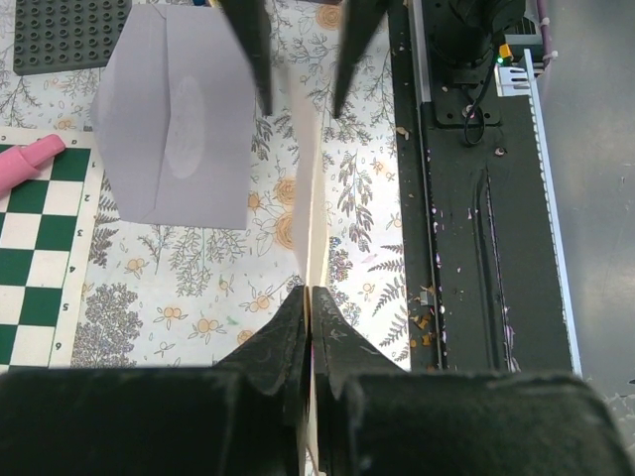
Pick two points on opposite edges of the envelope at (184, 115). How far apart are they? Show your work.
True size ≈ 16.4 cm
Edge pixels: (91, 109), (253, 120)
Size in the image = √((253 − 91)² + (120 − 109)²) = 162 px
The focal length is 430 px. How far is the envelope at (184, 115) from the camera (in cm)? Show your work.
Distance = focal length × true size / size in the image = 430 × 16.4 / 162 = 43.5 cm
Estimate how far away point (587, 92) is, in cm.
46.9
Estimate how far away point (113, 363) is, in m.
0.399
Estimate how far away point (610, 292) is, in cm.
41.7
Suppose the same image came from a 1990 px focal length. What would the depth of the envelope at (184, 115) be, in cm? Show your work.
Distance = focal length × true size / size in the image = 1990 × 16.4 / 162 = 201.5 cm
